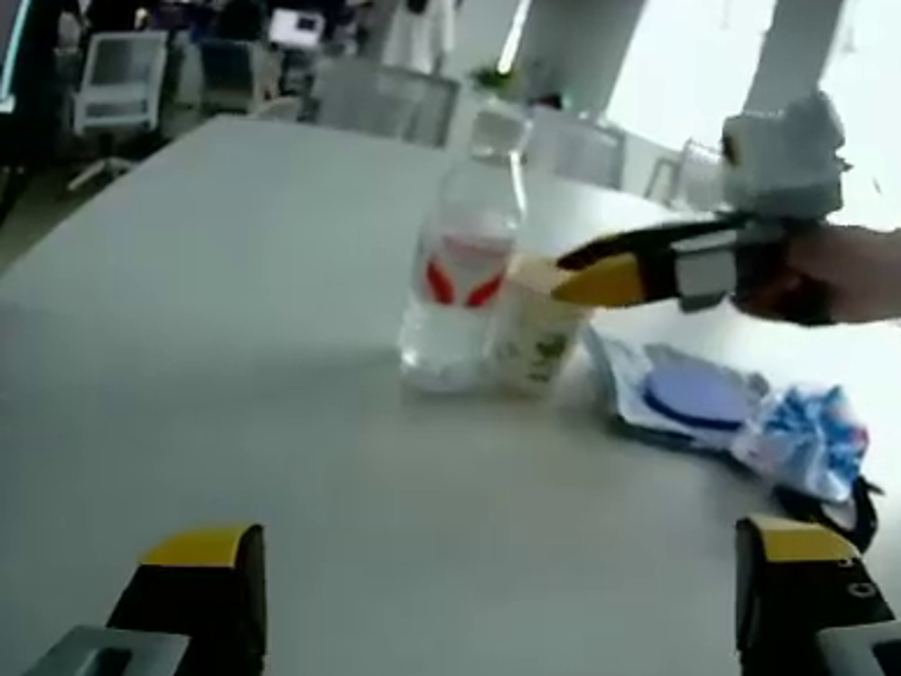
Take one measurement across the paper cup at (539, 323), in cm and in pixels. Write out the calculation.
Physical size ≈ 8.8 cm
Endpoints: (516, 392), (557, 271)
Size in pixels = √((557 − 516)² + (392 − 271)²) = 128 px
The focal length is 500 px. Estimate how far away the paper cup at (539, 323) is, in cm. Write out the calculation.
Distance from the camera = focal length × physical size / size in pixels = 500 × 8.8 / 128 = 34.4 cm
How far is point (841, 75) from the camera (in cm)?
209.6
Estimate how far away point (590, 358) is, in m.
0.38
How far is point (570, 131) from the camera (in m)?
1.70
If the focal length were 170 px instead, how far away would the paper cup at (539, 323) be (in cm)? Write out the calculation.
Distance from the camera = focal length × physical size / size in pixels = 170 × 8.8 / 128 = 11.7 cm
